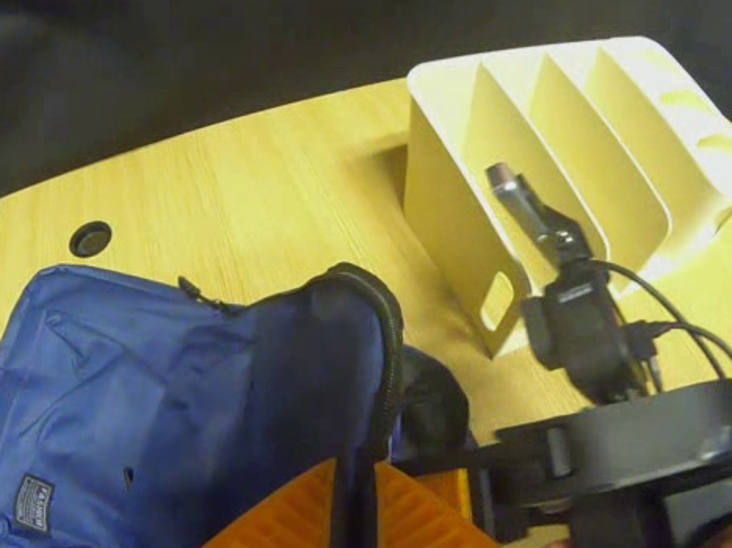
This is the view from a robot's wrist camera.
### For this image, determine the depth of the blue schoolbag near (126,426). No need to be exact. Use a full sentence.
From the lens, the blue schoolbag near (126,426) is about 32cm away.

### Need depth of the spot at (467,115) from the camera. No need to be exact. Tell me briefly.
The spot at (467,115) sits 50cm from the camera.

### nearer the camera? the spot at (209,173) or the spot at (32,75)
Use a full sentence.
Of the spot at (32,75) and the spot at (209,173), the one nearer the lens is the spot at (32,75).

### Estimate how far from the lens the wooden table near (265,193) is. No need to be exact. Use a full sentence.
The wooden table near (265,193) appears at a camera distance of 58cm.

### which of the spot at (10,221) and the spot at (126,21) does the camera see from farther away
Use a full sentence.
Of the pair the spot at (10,221) and the spot at (126,21), the one farther out is the spot at (10,221).

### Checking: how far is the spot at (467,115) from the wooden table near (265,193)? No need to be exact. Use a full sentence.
Going straight from the spot at (467,115) to the wooden table near (265,193) covers 26cm.

